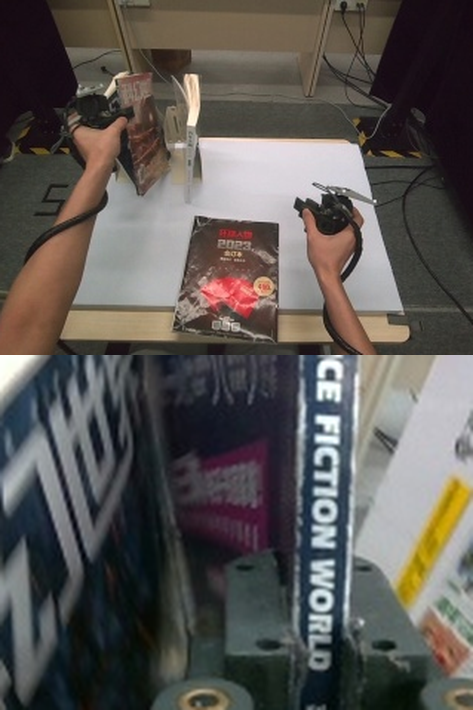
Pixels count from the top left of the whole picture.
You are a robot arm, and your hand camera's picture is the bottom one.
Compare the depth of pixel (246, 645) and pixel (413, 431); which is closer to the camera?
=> pixel (246, 645)
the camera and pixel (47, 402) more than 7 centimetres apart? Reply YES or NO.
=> YES
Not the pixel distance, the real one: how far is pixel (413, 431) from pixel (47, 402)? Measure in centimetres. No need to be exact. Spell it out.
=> fifteen centimetres
